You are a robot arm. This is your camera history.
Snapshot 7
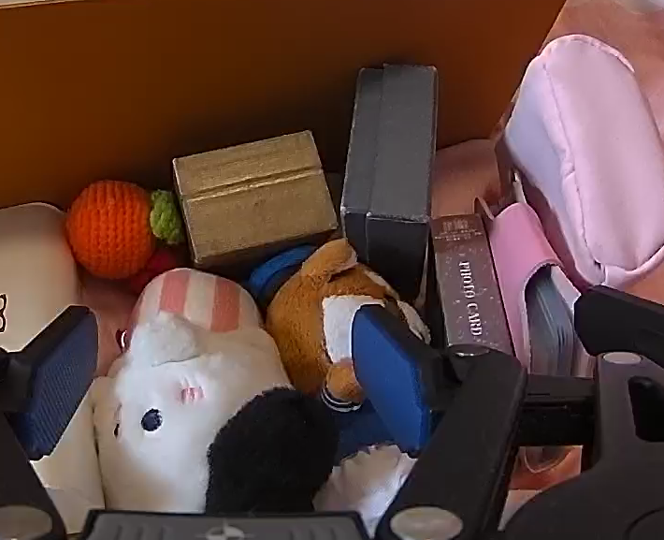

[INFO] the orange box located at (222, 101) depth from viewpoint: 28 centimetres
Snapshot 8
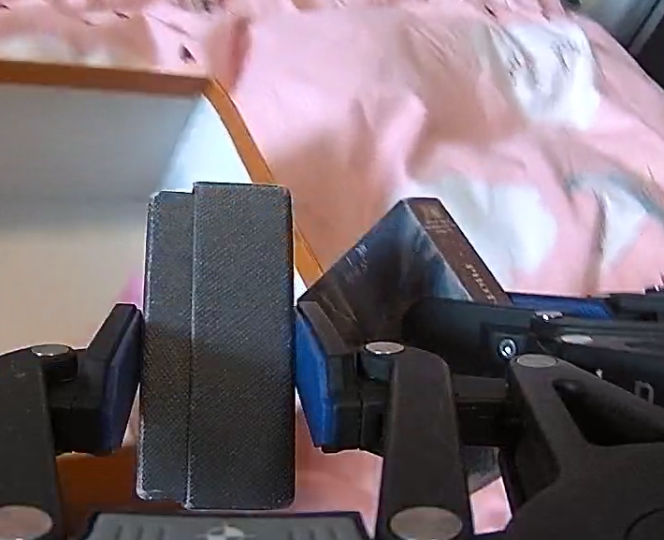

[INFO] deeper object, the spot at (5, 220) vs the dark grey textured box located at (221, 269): The spot at (5, 220)
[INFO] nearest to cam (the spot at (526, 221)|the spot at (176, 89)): The spot at (176, 89)
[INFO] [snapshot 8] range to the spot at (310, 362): 13 centimetres
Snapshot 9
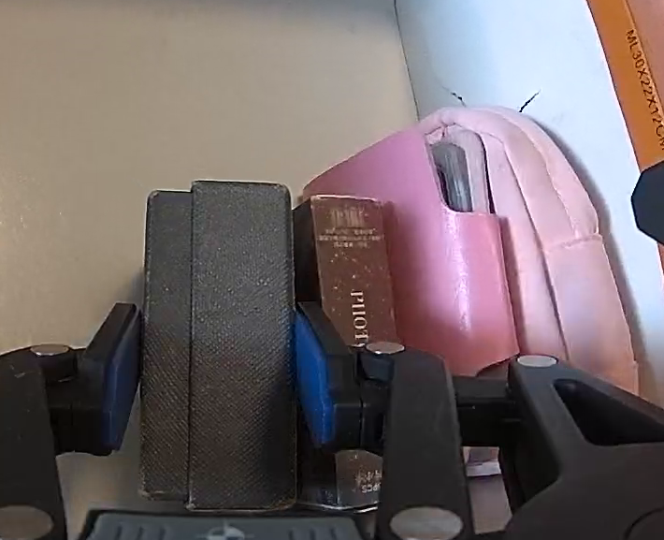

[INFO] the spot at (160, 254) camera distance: 15 centimetres
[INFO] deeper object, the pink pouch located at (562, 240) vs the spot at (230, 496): The pink pouch located at (562, 240)
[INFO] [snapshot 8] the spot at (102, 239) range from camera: 43 centimetres
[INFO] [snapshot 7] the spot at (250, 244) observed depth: 27 centimetres
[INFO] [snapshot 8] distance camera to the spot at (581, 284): 45 centimetres
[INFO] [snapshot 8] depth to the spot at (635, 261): 47 centimetres
